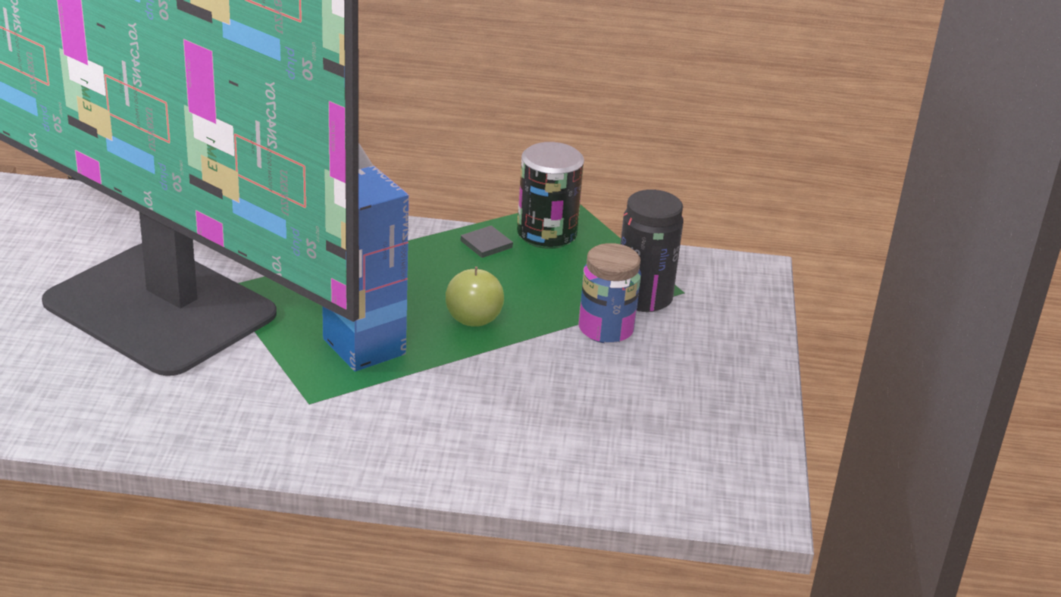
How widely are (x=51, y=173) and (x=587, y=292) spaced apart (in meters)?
1.946

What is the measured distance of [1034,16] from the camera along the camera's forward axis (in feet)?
4.155

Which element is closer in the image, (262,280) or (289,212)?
(289,212)

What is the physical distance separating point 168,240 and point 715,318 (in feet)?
2.007

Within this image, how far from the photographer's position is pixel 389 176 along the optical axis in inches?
148.02

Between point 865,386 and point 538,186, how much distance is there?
0.490m

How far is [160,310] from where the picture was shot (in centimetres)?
164.4

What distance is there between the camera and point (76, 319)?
1.620 metres

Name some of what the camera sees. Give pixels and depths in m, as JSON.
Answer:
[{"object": "monitor", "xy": [195, 157], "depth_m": 1.500}, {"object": "can", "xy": [549, 195], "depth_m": 1.773}]

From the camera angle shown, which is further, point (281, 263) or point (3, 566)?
point (3, 566)

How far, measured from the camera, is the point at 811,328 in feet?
10.863

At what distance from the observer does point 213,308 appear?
1.653 metres

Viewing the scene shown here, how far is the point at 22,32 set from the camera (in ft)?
5.229

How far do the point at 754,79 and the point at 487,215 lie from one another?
1.142m

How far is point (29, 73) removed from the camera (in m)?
1.618

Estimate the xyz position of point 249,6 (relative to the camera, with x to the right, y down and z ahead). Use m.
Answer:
(-0.252, -0.263, 1.355)

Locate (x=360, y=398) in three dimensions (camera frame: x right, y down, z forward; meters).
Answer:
(-0.175, 0.103, 1.552)

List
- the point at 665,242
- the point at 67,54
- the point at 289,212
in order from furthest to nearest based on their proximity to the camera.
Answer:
the point at 665,242 → the point at 67,54 → the point at 289,212
